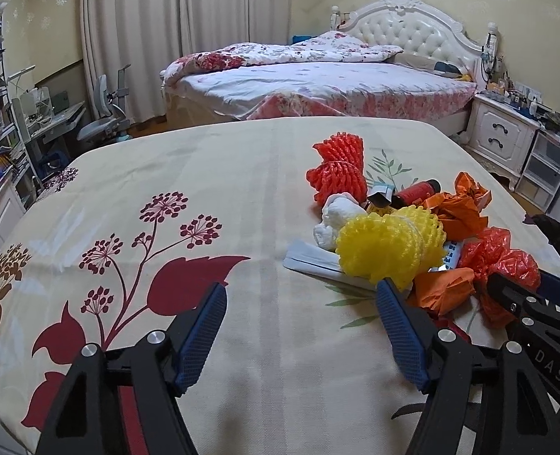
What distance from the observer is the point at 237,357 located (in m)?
0.138

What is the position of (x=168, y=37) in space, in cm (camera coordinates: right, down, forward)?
(-120.9, -192.6, 189.8)

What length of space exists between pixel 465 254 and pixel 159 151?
0.420 metres

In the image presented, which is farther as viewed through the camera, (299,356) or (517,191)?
(517,191)

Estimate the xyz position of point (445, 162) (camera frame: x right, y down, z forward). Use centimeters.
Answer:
(23.3, -9.2, 29.8)

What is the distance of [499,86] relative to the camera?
1.149m

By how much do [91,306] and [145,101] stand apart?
280.0cm

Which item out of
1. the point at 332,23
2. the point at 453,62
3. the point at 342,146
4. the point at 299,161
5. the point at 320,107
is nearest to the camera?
the point at 342,146

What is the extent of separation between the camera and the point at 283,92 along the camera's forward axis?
544 mm

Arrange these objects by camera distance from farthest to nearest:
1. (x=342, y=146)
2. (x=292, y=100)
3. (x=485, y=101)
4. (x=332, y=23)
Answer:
(x=332, y=23) > (x=485, y=101) > (x=292, y=100) > (x=342, y=146)

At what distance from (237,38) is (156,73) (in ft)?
3.251

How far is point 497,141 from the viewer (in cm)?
119.7

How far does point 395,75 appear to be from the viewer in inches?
41.66

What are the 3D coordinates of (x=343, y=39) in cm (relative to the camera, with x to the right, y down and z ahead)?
(58.4, -185.6, 194.8)

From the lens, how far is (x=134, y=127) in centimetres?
231.5

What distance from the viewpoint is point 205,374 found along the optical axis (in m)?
0.129

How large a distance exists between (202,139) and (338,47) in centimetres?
225.9

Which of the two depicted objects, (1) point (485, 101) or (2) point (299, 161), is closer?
(2) point (299, 161)

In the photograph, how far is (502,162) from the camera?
1.238 meters

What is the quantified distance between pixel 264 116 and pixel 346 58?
1312 millimetres

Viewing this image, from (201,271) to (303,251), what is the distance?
0.261 feet

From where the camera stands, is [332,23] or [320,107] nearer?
[320,107]

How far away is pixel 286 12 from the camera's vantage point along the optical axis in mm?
2338
